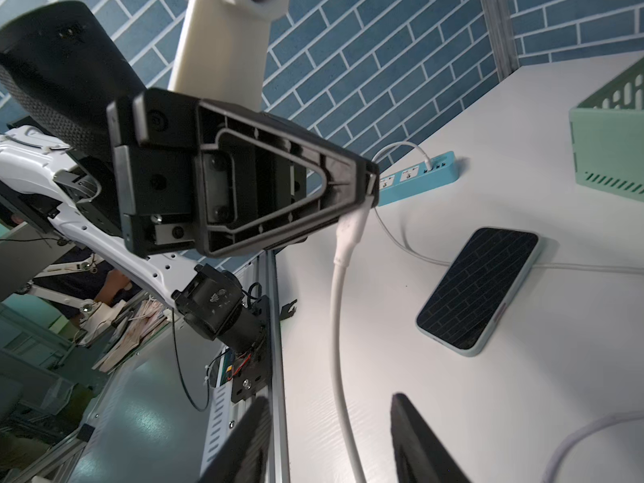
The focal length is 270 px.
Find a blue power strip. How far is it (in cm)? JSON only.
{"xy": [414, 180], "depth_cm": 48.8}
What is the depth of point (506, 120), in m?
0.512
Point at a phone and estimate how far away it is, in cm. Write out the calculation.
Position in the image: (460, 314)
Edges: (443, 343), (511, 230)
Size in the image = √((511 - 443)² + (343 - 230)²) = 132 px
Actual size ≈ 14.9 cm
Depth = focal length × actual size / size in the image = 270 × 14.9 / 132 = 30.5 cm
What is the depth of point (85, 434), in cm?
57.4
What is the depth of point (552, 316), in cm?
24.5
